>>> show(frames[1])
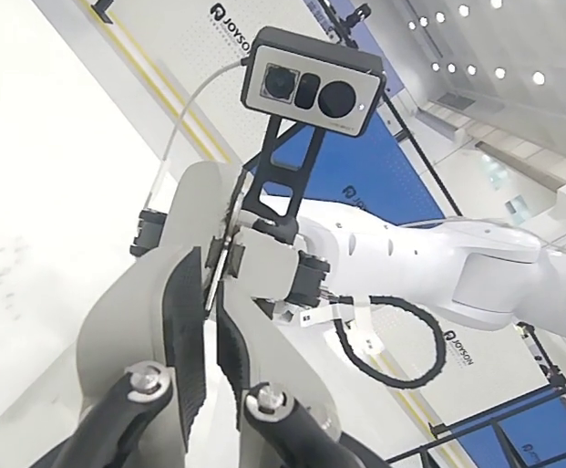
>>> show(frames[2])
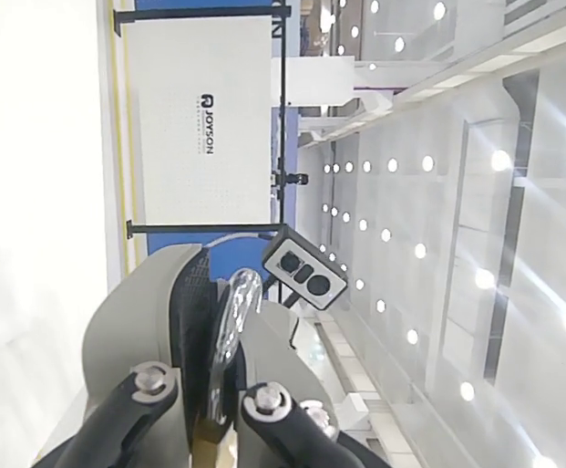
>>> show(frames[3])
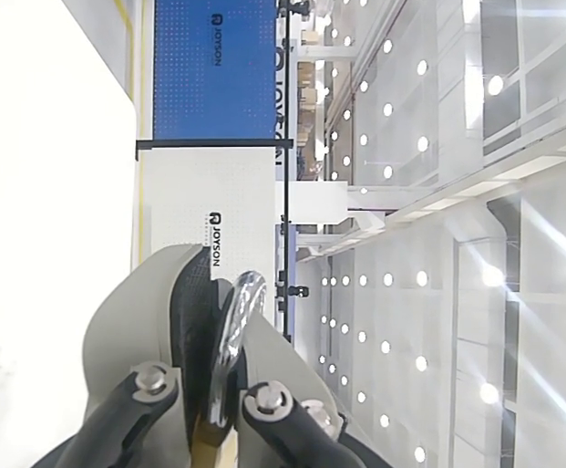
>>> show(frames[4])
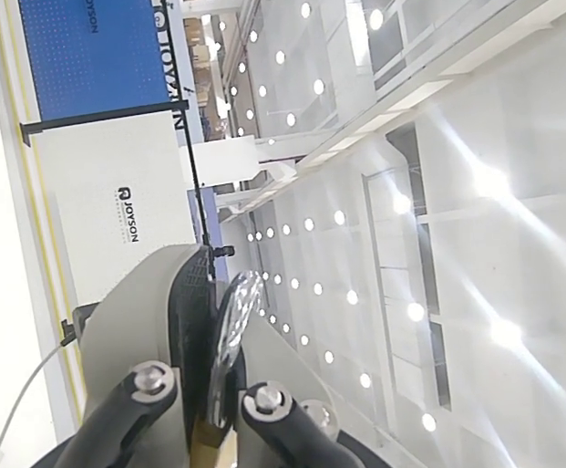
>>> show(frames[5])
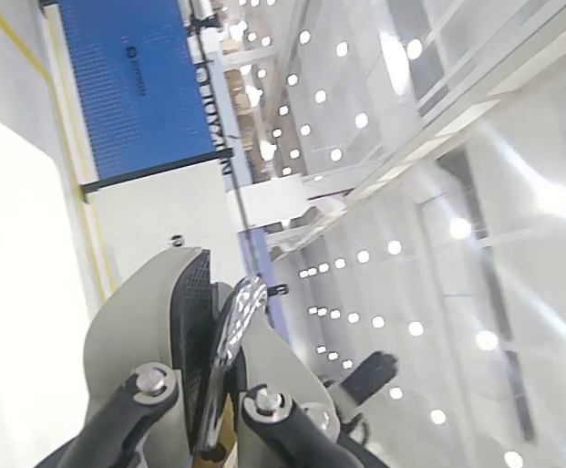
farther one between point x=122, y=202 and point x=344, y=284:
point x=344, y=284
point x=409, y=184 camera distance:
823 centimeters
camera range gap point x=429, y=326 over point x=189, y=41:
472 centimeters
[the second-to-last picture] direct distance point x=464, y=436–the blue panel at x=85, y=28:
753 centimeters
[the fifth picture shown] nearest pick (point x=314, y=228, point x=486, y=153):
point x=486, y=153
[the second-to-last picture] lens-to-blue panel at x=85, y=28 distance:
302 centimeters
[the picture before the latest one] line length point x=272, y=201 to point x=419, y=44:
472 centimeters
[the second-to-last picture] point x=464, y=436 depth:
704 centimeters
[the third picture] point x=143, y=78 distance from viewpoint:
329 centimeters
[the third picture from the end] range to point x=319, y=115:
964 centimeters
